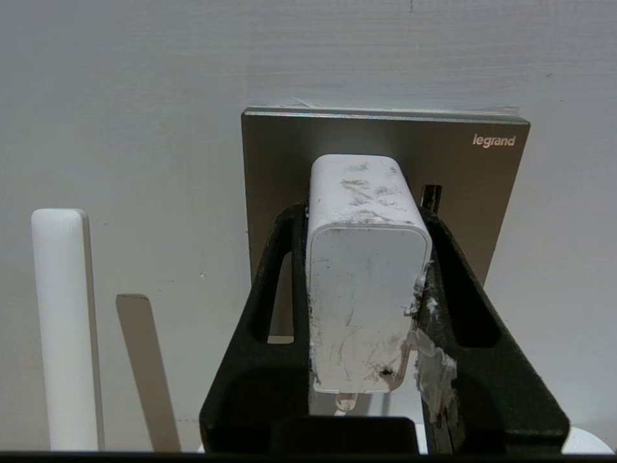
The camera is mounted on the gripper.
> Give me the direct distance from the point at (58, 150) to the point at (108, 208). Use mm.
Approx. 23 mm.
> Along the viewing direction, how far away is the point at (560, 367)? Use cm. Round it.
Approx. 18 cm.
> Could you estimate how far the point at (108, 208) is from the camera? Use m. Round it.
Approx. 0.15 m.
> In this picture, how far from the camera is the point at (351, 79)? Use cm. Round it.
Approx. 13 cm.
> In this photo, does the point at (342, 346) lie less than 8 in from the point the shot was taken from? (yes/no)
Yes.
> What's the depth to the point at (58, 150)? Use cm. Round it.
Approx. 14 cm.
